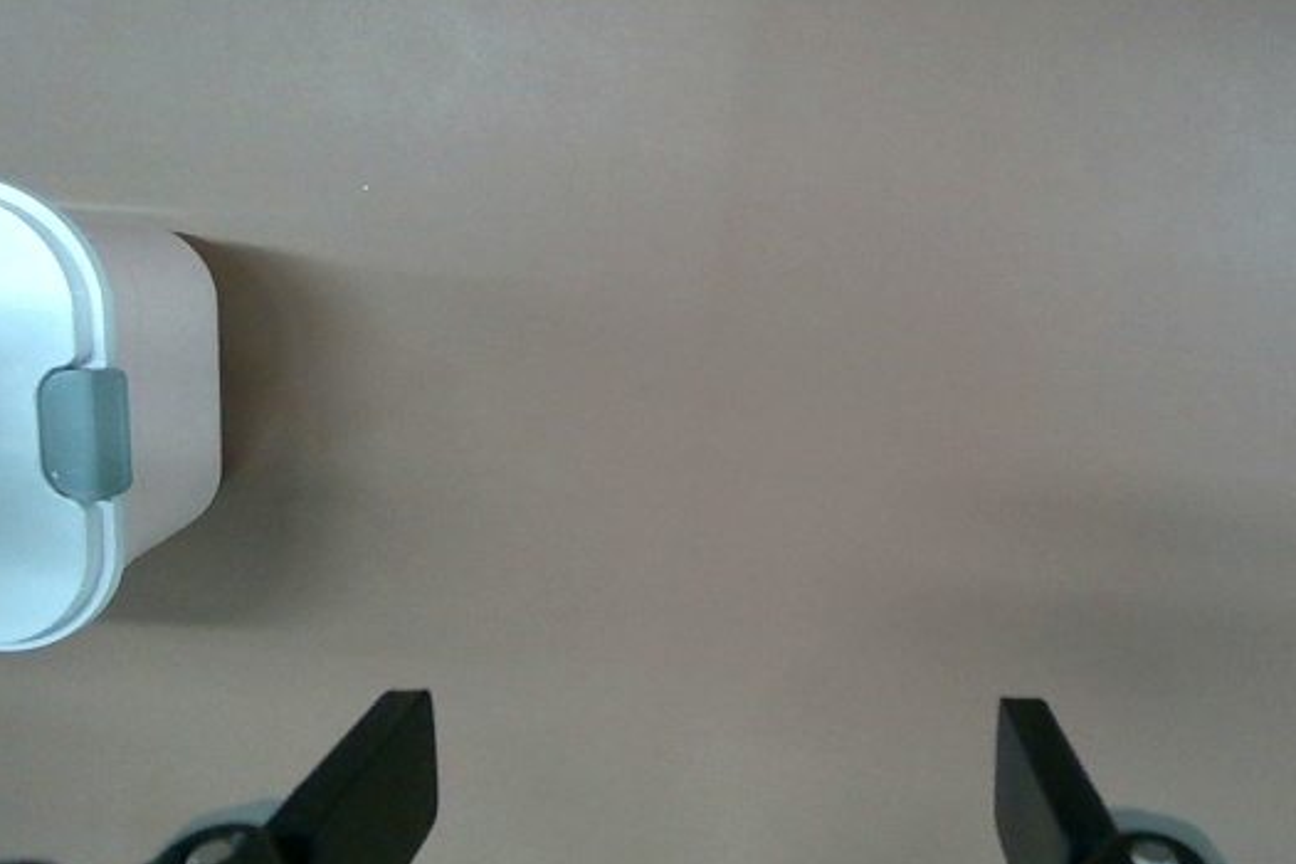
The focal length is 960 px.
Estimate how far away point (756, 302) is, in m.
0.591
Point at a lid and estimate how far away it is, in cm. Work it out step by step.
Position in the image: (60, 401)
Edge pixels: (61, 215), (61, 635)
Span in the image = 635 - 215 = 420 px
Real span: about 21.2 cm
Distance from the camera = focal length * real span / span in the image = 960 * 21.2 / 420 = 48.5 cm
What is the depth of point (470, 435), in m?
0.608
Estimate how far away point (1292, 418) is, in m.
0.596
